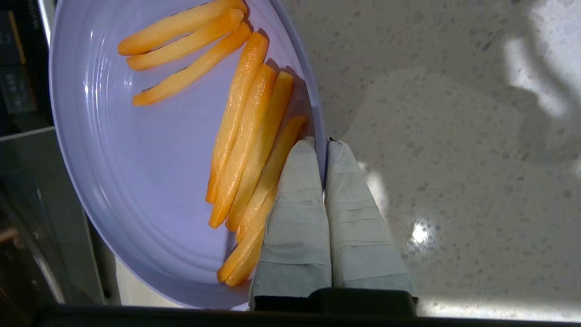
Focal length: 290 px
<question>Which lies at a shorter distance from the camera: point (372, 146) or point (471, 38)?</question>
<answer>Point (471, 38)</answer>
<question>How far away does point (539, 235) sit from the point where this was shot?</question>
<answer>14.5 centimeters</answer>
<question>Is point (308, 31) in excess of 9 centimeters from the lens?</question>
<answer>Yep</answer>
<question>What is the distance between the camera and point (397, 111)?</question>
<answer>15.7 centimeters</answer>
<question>Camera distance of point (101, 128)?</question>
<answer>21.9 centimeters</answer>
